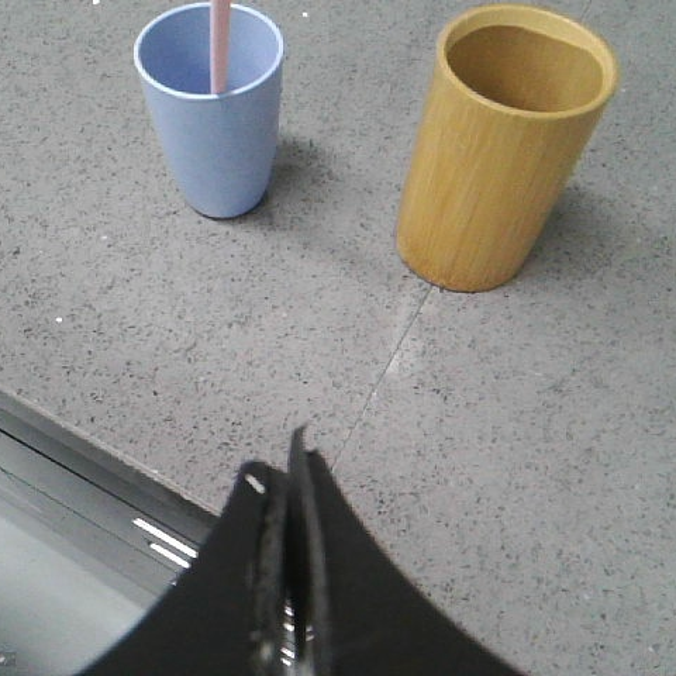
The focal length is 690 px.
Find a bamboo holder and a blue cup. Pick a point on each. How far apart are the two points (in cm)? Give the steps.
Bamboo holder: pixel (524, 78), depth ≈ 36.1 cm
Blue cup: pixel (217, 137), depth ≈ 36.2 cm
Offset in the image plane ≈ 16.2 cm
Depth offset = 36.2 − 36.1 = 0.1 cm
Straight-line distance = √(offset in the image plane² + depth offset²) = √(16.2² + 0.1²) = 16.2 cm
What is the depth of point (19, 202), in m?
0.447
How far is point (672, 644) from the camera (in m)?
0.305
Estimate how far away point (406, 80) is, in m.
0.506
